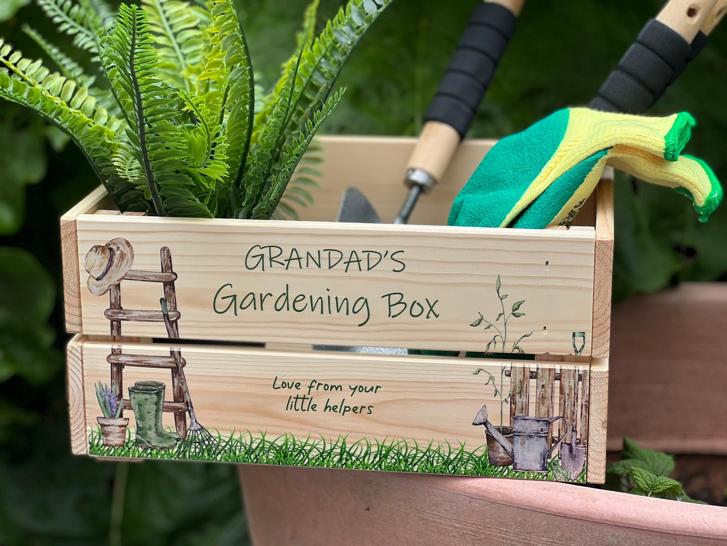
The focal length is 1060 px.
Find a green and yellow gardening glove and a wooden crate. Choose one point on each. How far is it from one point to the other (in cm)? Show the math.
Green and yellow gardening glove: pixel (578, 164), depth ≈ 61.6 cm
Wooden crate: pixel (349, 312), depth ≈ 60.6 cm
Gap across the image ≈ 15.8 cm
Depth gap = 61.6 - 60.6 = 1.0 cm
Distance = √(gap across the image² + depth gap²) = √(15.8² + 1.0²) = 15.8 cm
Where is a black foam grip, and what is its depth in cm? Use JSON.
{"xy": [643, 70], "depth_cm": 67.4}
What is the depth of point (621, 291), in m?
0.843
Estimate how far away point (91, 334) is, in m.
0.630
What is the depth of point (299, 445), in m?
0.630
